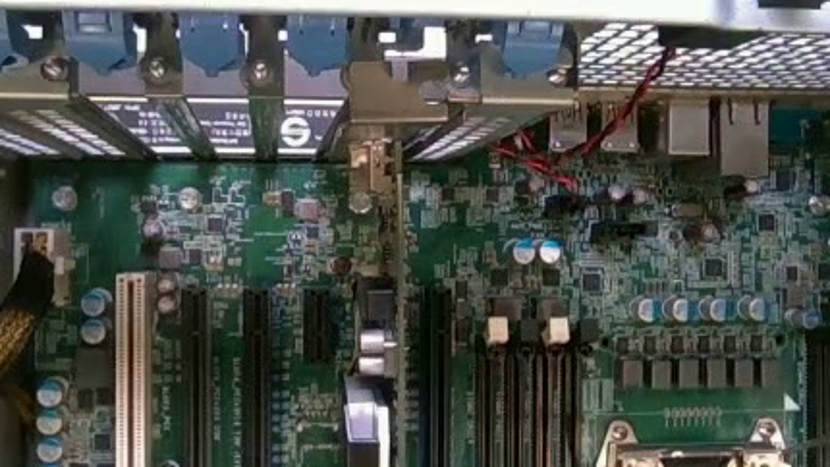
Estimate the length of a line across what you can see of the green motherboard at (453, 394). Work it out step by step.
Actual size ≈ 27.1 cm
Edge pixels: (49, 399), (811, 390)
Size in pixels = √((811 − 49)² + (399 − 390)²) = 762 px
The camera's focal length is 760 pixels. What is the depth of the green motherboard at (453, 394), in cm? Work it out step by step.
Distance = focal length × actual size / size in pixels = 760 × 27.1 / 762 = 27.0 cm
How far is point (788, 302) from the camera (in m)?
0.276
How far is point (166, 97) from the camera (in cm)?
15.5
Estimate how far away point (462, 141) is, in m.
0.209
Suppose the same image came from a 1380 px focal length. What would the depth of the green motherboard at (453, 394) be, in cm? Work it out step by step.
Distance = focal length × actual size / size in pixels = 1380 × 27.1 / 762 = 49.1 cm
